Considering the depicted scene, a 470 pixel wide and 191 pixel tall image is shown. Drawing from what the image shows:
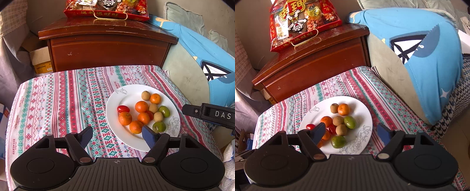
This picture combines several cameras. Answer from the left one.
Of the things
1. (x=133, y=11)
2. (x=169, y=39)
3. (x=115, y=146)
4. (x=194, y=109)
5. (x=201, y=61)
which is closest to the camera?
(x=194, y=109)

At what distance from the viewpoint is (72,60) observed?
0.325 meters

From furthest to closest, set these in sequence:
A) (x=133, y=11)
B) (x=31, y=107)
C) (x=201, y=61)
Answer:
(x=133, y=11)
(x=201, y=61)
(x=31, y=107)

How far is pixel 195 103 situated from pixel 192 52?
181mm

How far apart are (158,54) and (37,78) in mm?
460

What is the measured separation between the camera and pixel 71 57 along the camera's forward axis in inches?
12.49

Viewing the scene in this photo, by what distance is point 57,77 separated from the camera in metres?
0.308

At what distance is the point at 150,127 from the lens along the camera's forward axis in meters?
0.253

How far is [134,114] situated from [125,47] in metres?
0.228

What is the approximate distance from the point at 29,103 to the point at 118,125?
26.6cm

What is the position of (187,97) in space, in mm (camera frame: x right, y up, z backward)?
(258, 14, -348)

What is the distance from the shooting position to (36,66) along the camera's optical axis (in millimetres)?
404

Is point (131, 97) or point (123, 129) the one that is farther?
point (131, 97)

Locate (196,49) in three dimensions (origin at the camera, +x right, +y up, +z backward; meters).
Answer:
(0.262, 0.173, -0.268)

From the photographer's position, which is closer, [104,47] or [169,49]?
[104,47]

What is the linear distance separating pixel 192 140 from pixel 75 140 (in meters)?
0.101

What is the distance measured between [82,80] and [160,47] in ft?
1.026

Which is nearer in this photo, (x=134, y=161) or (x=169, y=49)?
(x=134, y=161)

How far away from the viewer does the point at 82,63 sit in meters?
0.346

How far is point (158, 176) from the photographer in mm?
46

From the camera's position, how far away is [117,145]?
0.218 meters

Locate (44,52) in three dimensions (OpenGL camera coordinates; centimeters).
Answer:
(-31.9, 21.6, -36.5)

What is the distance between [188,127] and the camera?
0.888ft
